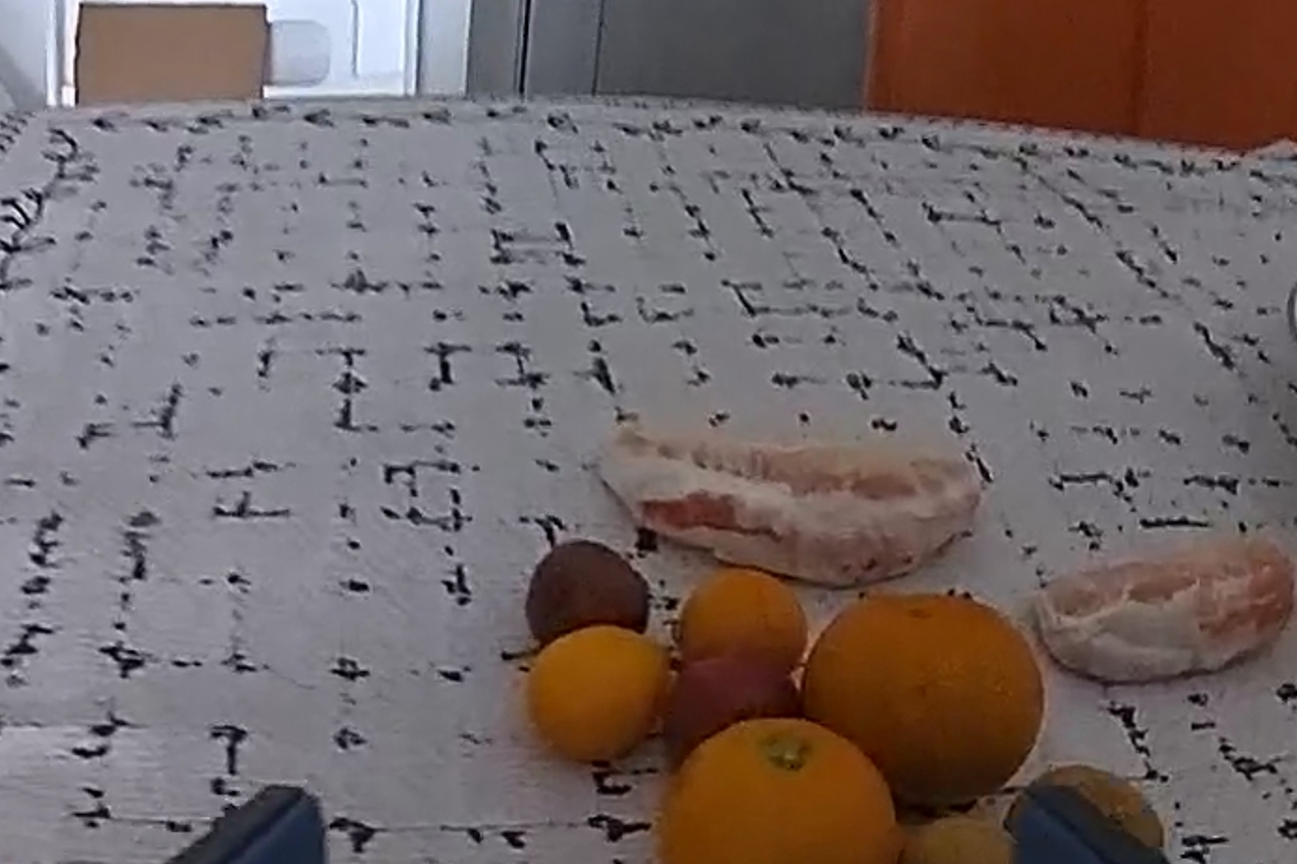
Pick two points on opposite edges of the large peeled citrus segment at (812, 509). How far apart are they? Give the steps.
Real size: about 7.9 cm
Edge pixels: (615, 499), (973, 518)
Apparent size = sqrt((973 - 615)^2 + (518 - 499)^2) = 359 px
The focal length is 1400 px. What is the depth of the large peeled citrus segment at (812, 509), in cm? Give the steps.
Depth = focal length * real size / apparent size = 1400 * 7.9 / 359 = 30.8 cm
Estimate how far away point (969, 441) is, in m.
0.348
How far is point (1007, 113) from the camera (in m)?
0.778
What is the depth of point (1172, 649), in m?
0.276
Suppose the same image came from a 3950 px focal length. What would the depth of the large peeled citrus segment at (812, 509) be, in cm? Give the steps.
Depth = focal length * real size / apparent size = 3950 * 7.9 / 359 = 86.9 cm
